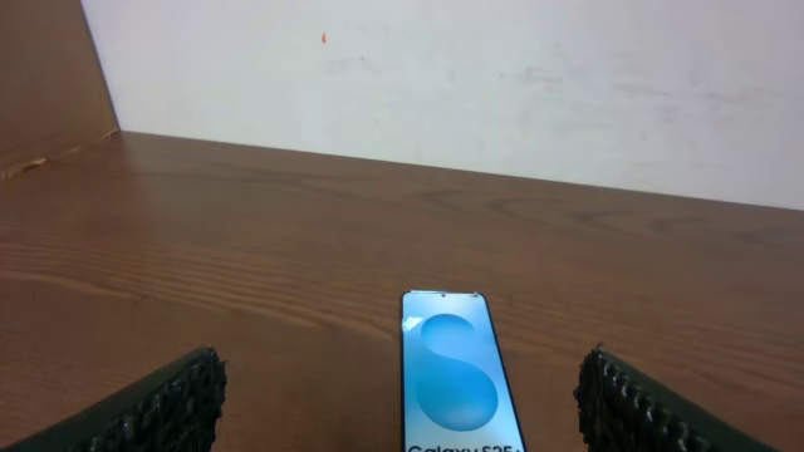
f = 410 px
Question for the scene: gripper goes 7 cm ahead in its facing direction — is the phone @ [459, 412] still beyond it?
yep

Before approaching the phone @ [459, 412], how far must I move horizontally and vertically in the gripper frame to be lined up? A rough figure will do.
Move the gripper 4 cm to the right and 15 cm down.

